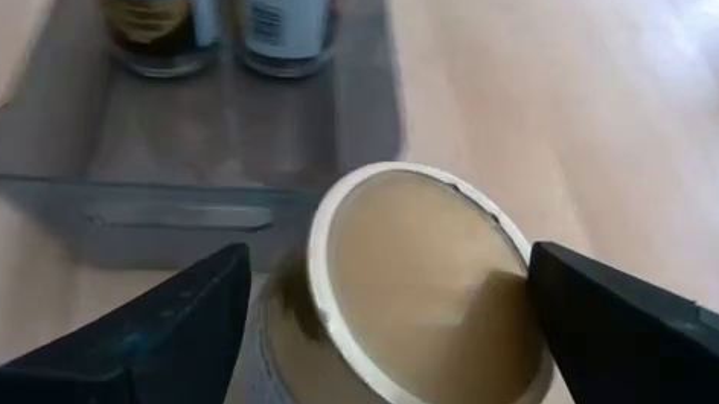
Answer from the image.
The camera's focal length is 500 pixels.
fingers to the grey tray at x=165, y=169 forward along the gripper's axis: 12.9 cm
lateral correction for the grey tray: 9.5 cm to the left
